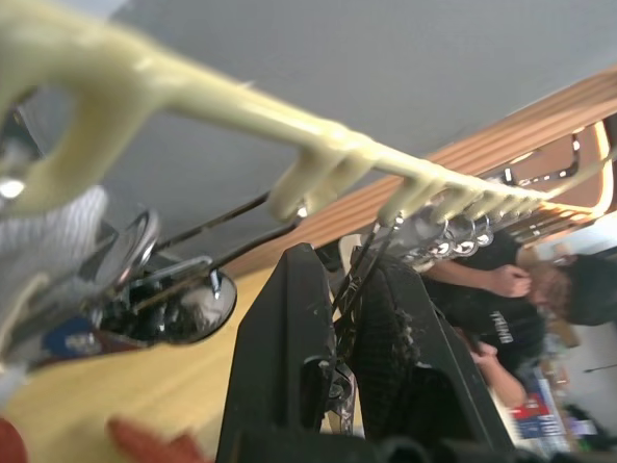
how far the point at (77, 446) from the point at (135, 432)
(in centimetres) Number only.
3.4

More than 10 centimeters between the camera and the point at (77, 446)?
Yes

Give me the range from the camera to the point at (135, 432). (in centimetres) Number only.
26.4

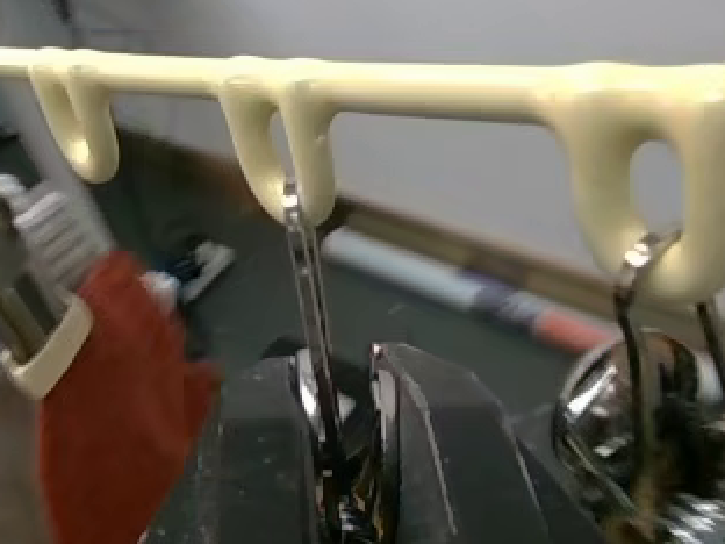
how far the point at (444, 287) from the point at (456, 431)
(in centimetres) Number only.
126.4

More than 20 centimeters between the camera and the point at (456, 431)?
No

Give me the range from the camera to the point at (444, 287). (in centimetres) Number only.
133.9

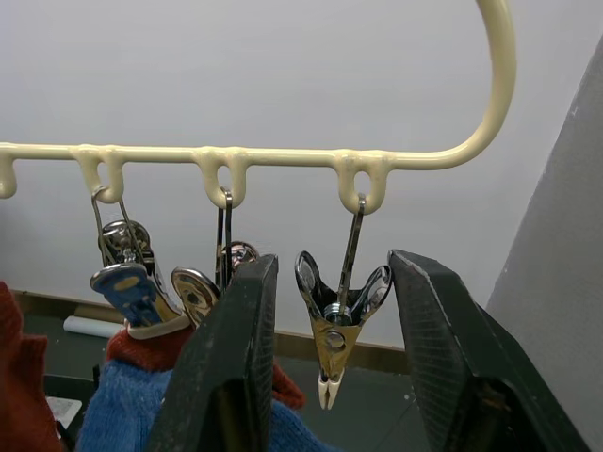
how far the point at (451, 318) from the point at (497, 331)
(in centimetres) Number only.
0.8

More than 14 centimeters between the camera and the point at (451, 435)?
No

Give me the range from the camera to the point at (394, 259). (in centimetres) Number only.
10.6

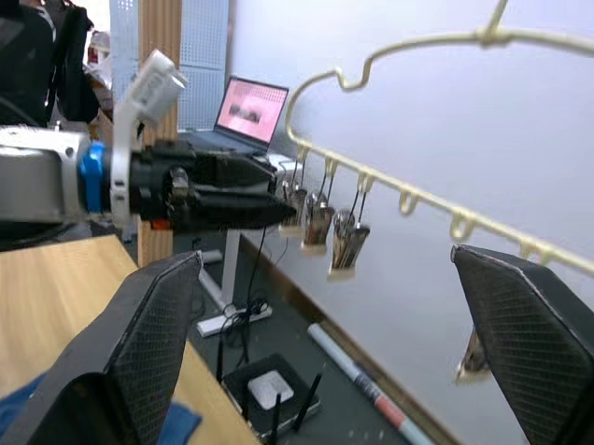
how far the point at (566, 417) from the laptop at (252, 109)
(in centimetres) Number only.
145.5

More than 3.4 centimeters between the camera and the point at (153, 418)?
Yes

Give me the range from the camera to the laptop at (252, 109). (in centimetres) Number only.
142.1

